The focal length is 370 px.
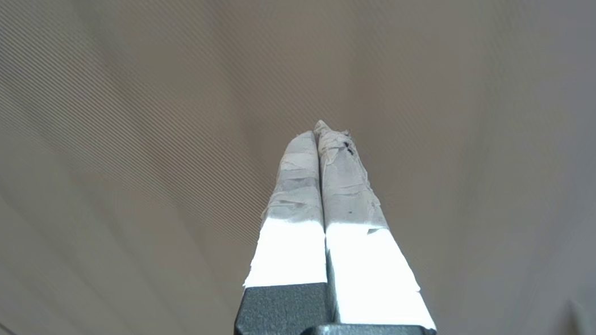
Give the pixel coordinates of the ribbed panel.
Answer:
[121,97]

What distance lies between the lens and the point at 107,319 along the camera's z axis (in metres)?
0.306

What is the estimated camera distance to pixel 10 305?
0.293 m

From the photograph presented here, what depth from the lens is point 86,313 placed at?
300 millimetres

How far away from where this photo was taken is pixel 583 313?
1.125ft

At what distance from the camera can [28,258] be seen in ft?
0.865

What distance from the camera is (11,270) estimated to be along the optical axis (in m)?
0.269
